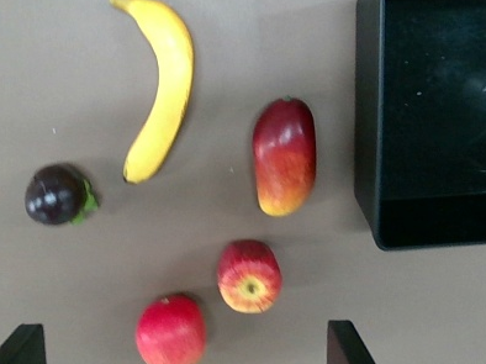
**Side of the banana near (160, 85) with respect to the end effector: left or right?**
left

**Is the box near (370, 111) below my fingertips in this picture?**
no

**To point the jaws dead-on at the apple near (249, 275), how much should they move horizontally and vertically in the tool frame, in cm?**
right: 4.0; down: 9.0

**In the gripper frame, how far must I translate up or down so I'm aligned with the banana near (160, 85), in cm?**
up: 10.0

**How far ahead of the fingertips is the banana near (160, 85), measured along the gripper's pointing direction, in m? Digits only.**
0.311

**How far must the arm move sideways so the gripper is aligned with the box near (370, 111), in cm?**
right: 14.7

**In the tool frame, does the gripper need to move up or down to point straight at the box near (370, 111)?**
up

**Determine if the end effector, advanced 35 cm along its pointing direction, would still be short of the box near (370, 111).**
no

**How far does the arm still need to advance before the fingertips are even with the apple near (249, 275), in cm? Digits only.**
31.3

